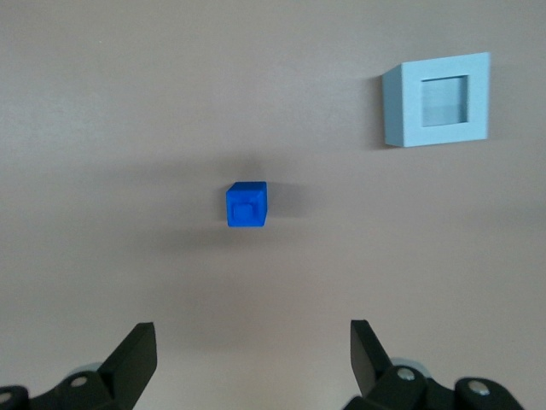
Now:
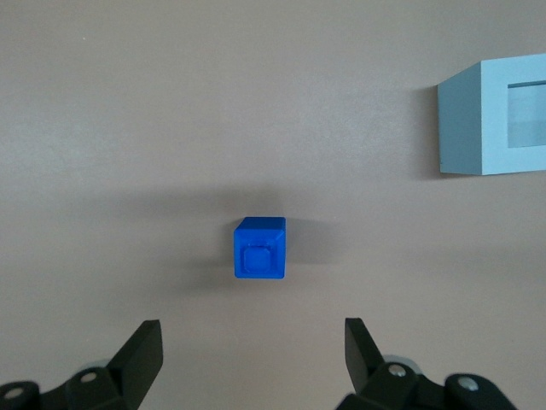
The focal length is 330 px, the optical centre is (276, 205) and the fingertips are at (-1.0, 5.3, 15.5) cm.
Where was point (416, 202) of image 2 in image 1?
[367, 167]
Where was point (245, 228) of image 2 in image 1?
[234, 190]
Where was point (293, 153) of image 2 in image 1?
[271, 131]
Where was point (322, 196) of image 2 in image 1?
[295, 164]
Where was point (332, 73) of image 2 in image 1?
[299, 66]
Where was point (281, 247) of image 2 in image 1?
[261, 203]
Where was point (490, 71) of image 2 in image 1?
[409, 70]
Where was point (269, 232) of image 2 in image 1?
[252, 192]
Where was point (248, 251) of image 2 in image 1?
[237, 206]
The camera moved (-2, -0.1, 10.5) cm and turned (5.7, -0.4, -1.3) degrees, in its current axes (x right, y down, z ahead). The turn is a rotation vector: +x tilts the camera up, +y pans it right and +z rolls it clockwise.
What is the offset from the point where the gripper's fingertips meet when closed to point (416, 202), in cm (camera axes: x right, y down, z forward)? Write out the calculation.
Match in image 1: (367, 167)
Lens distortion: small
Corrected for the turn = (367, 167) rotated by (-5.7, 0.4, 1.3) degrees = (369, 202)
Parallax in x = 369 − 416 = -47 px
Pixels from centre = 369 − 276 = 93 px
Depth = (focal length × move right − pixels from centre × move ahead) ÷ parallax = (330 × (-2) − 93 × 10.5) ÷ (-47) = (-660 − 976.5) ÷ (-47) = -1636.5 ÷ (-47) = 34.8 cm
Right of the camera = (x − centre x) × depth ÷ focal length = (416 − 276) × 34.8 ÷ 330 = 14.8 cm
Down from the camera = (y − centre y) × depth ÷ focal length = (202 − 205) × 34.8 ÷ 330 = -0.3 cm
Offset = (right, down, depth) − fingertips = (14.8, -0.3, 34.8) − (-1.0, 5.3, 15.5) = (15.8, -5.6, 19.3) cm
Is that point where the fingertips would close? no
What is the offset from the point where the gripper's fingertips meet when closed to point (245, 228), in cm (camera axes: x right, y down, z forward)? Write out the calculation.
Match in image 1: (234, 190)
Lens distortion: small
Corrected for the turn = (234, 190) rotated by (-5.7, 0.4, 1.3) degrees = (236, 222)
Parallax in x = 236 − 245 = -9 px, too small to triangulate
Depth ≈ 30.0 cm
Right of the camera = (x − centre x) × depth ÷ focal length = (245 − 276) × 30.0 ÷ 330 = -2.8 cm
Down from the camera = (y − centre y) × depth ÷ focal length = (228 − 205) × 30.0 ÷ 330 = 2.1 cm
Offset = (right, down, depth) − fingertips = (-2.8, 2.1, 30.0) − (-1.0, 5.3, 15.5) = (-1.8, -3.2, 14.5) cm
Is that point where the fingertips would close? no
